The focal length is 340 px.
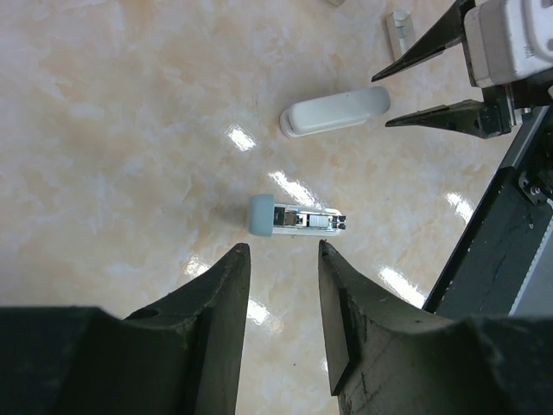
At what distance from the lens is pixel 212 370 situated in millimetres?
76

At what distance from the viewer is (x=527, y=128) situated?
51.0 cm

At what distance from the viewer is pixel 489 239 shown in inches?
18.25

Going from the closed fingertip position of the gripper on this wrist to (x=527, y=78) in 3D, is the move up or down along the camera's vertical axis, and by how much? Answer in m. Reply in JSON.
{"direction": "up", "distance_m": 0.085}

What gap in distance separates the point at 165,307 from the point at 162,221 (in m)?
0.237

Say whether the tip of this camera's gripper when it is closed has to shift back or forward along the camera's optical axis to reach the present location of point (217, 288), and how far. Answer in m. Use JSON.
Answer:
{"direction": "back", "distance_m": 0.056}

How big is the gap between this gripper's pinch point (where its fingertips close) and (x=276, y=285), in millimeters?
203

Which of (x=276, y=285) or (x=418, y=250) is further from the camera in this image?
(x=418, y=250)

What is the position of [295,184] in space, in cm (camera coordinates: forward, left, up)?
(35.4, -1.5, 2.4)

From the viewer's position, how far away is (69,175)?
0.899 feet

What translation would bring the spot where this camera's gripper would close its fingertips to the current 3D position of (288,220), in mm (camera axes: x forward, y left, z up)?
(163, -6, 8)

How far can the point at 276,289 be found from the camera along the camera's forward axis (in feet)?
1.127

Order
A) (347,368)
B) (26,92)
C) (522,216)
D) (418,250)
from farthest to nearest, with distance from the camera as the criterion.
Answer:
(522,216), (418,250), (26,92), (347,368)

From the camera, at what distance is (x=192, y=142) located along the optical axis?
0.314 m

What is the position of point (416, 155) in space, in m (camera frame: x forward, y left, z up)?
(0.421, -0.170, 0.066)

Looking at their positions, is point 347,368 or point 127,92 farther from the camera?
point 127,92

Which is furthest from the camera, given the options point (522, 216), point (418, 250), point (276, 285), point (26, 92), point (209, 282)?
point (522, 216)

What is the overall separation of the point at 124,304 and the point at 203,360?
0.253 metres

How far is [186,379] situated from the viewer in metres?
0.062

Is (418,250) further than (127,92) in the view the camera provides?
Yes

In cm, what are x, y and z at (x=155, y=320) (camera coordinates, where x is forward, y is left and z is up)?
(6.6, 2.5, -2.2)

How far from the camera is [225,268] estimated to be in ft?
0.363

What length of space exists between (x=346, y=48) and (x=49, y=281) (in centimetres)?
37.3

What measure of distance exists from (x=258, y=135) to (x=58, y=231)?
0.640 ft

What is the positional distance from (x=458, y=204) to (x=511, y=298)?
165 mm

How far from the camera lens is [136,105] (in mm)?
295
